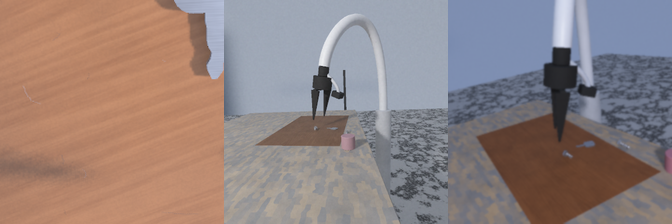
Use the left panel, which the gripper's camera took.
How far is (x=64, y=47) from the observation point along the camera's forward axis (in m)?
0.13

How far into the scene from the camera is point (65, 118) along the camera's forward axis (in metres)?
0.14

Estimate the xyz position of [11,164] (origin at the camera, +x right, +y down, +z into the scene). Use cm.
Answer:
(-3.6, 1.9, 15.0)

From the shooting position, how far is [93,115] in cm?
13.9

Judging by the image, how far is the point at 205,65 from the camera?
12.9 cm

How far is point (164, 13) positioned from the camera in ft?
0.40

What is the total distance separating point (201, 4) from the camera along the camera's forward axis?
0.12 m

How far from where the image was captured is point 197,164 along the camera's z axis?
0.14 metres

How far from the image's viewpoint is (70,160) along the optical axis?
0.483 feet

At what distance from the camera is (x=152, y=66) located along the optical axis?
131 millimetres
